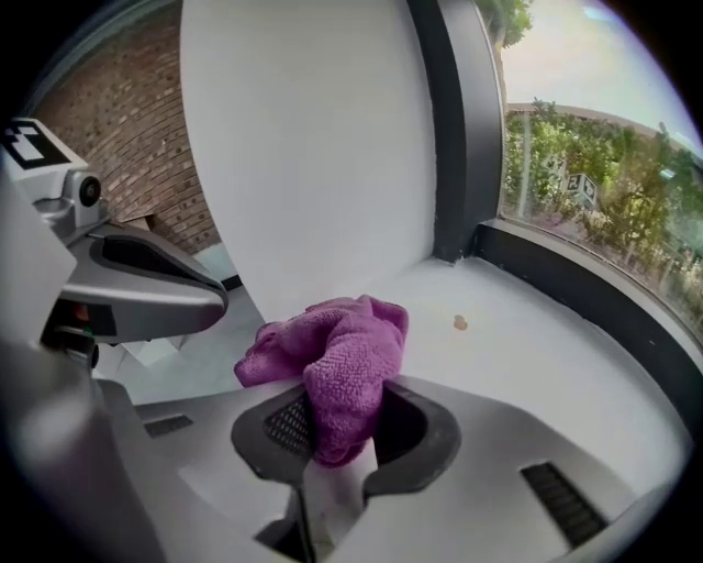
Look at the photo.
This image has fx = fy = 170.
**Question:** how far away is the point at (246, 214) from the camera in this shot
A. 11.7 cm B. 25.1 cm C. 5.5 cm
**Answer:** A. 11.7 cm

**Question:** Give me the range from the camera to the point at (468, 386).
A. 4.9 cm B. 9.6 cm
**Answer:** B. 9.6 cm

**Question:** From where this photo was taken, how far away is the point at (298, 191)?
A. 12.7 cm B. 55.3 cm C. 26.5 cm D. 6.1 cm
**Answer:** A. 12.7 cm

